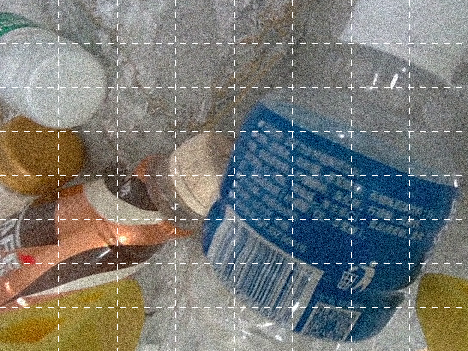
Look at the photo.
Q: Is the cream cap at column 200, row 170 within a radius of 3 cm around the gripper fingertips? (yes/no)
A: No
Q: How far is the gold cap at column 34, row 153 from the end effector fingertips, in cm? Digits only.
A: 14.2
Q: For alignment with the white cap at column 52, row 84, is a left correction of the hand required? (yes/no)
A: Yes
